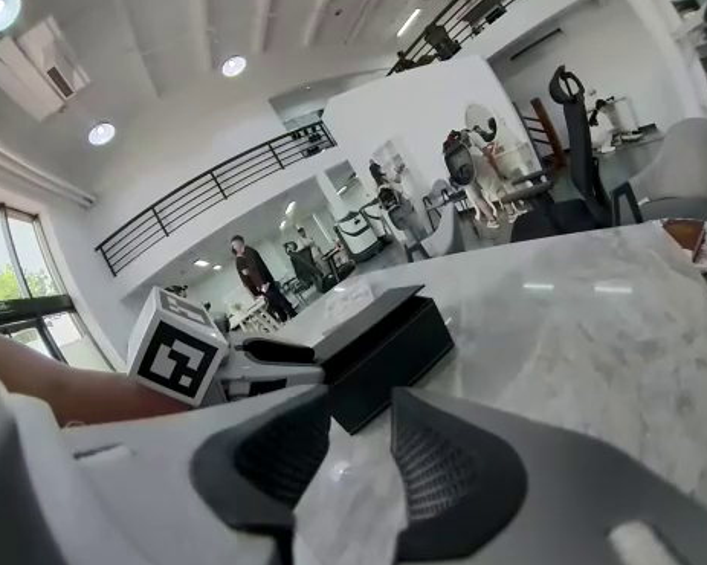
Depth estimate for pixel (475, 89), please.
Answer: 7.8 feet
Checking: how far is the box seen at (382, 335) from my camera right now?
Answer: 1.1 feet
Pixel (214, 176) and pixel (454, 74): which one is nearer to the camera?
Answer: pixel (454, 74)
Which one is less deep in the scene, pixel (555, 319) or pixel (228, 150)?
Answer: pixel (555, 319)
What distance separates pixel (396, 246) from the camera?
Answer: 15.7 feet
